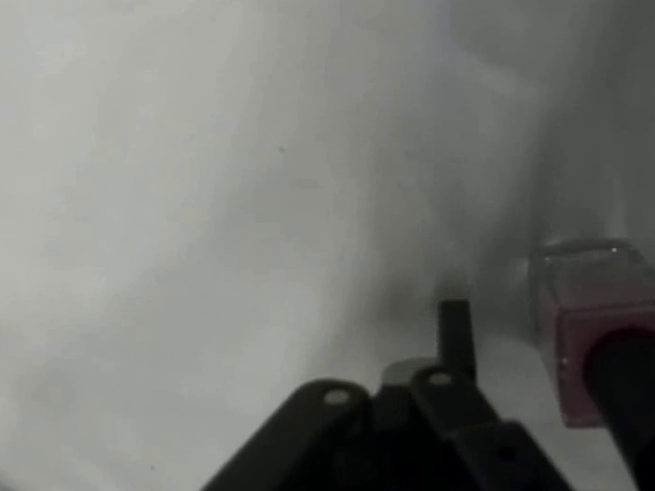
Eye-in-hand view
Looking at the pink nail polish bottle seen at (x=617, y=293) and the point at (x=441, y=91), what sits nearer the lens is the pink nail polish bottle seen at (x=617, y=293).
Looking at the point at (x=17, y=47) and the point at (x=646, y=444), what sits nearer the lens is the point at (x=646, y=444).
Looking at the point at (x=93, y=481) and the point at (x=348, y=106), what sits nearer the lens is the point at (x=348, y=106).
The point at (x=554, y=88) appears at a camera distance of 0.16 m.
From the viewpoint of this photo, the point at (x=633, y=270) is 0.15 m away.
